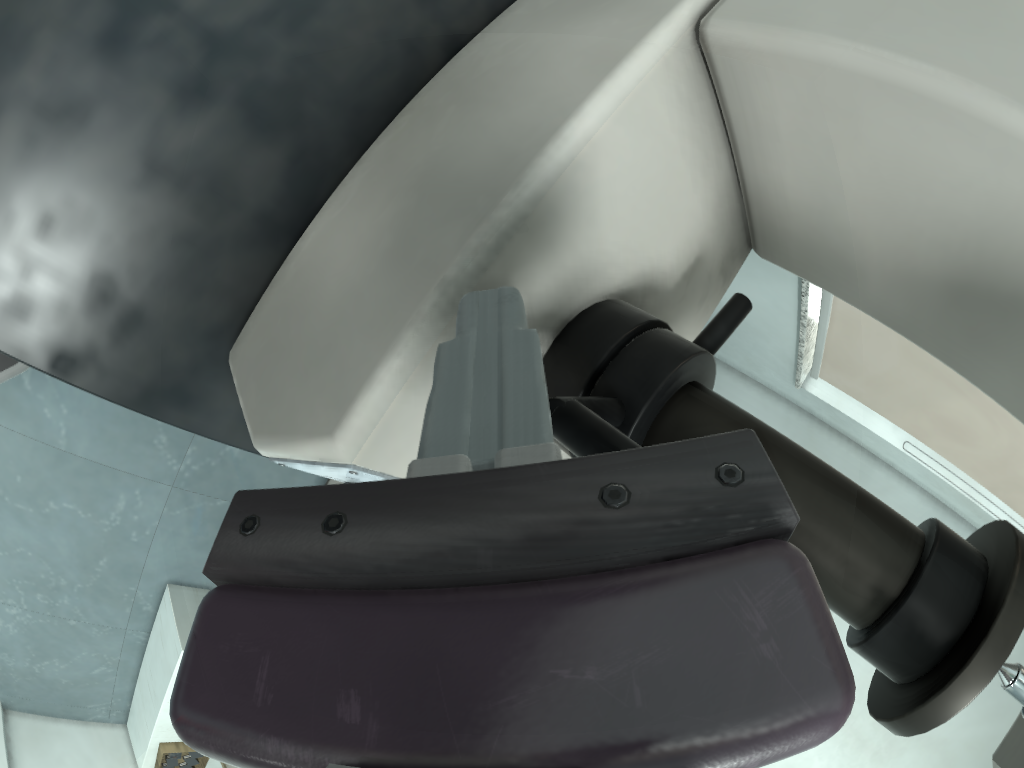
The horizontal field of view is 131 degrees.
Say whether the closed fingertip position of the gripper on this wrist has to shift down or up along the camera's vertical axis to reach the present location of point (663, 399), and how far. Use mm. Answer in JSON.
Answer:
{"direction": "down", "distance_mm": 27}

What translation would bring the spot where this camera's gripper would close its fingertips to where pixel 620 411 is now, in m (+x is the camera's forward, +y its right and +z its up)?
(0.034, 0.051, -0.032)

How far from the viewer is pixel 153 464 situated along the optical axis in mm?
995

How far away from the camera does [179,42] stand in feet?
0.54

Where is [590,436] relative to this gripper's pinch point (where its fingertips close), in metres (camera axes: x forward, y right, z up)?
(-0.006, 0.031, -0.038)

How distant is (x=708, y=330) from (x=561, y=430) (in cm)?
12.4

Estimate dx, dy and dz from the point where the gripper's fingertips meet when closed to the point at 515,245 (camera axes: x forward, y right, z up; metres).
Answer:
(0.023, 0.007, 0.036)

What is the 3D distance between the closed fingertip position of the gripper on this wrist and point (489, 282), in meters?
0.03

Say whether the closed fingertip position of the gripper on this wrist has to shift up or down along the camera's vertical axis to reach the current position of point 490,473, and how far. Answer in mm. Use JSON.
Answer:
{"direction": "down", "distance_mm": 34}

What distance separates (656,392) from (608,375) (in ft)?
0.08

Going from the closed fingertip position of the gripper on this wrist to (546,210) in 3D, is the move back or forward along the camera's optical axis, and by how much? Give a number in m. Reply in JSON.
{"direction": "forward", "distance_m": 0.024}

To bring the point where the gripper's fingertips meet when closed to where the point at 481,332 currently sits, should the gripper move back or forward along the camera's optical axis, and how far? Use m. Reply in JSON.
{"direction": "back", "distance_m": 0.030}

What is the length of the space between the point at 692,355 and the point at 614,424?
5.0 cm

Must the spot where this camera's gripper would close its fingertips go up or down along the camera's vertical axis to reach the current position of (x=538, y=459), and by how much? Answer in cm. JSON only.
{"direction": "down", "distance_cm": 3.4}

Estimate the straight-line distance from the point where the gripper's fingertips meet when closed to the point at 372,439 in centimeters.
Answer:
7.2

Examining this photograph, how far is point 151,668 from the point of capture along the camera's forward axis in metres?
1.11

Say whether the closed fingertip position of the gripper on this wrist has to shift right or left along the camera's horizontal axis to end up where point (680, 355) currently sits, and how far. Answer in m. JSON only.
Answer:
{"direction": "right", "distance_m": 0.082}

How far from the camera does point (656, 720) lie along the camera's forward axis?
0.117 ft

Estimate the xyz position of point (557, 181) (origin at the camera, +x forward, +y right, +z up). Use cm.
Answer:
(17.1, 1.9, 8.4)

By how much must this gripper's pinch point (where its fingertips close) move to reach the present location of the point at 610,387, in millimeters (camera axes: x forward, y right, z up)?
(45, 49, -22)
